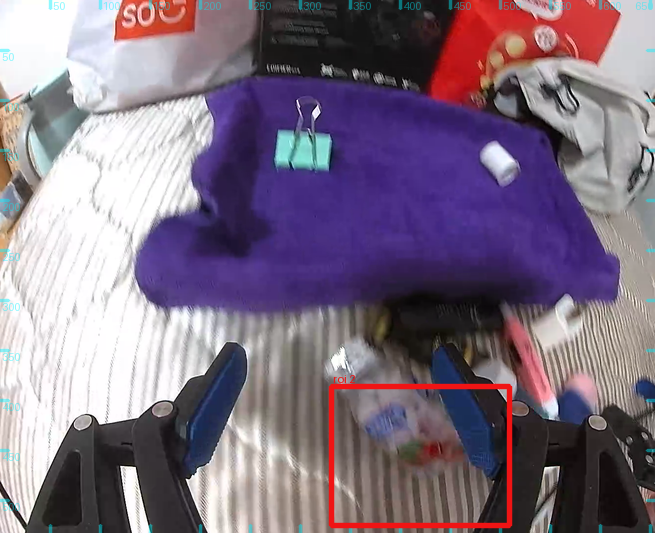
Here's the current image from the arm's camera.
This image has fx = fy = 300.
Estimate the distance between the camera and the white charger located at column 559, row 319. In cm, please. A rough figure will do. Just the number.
16
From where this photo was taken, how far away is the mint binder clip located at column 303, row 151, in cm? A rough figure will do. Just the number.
22
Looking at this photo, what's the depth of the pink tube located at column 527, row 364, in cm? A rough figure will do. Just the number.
16
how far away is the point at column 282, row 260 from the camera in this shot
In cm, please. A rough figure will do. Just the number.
18
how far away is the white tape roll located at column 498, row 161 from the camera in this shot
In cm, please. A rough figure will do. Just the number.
24
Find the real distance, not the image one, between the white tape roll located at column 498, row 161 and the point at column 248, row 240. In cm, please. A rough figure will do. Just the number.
23
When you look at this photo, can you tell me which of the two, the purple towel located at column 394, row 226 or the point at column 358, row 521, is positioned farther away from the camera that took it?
purple towel located at column 394, row 226
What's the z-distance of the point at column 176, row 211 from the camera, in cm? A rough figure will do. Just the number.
20
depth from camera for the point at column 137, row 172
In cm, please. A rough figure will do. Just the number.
21
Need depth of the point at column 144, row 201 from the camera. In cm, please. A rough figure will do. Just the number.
20
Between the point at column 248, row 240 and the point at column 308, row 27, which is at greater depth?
point at column 308, row 27
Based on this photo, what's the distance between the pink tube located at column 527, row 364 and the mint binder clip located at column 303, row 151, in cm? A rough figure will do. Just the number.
22
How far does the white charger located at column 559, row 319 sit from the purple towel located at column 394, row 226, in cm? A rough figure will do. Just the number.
13
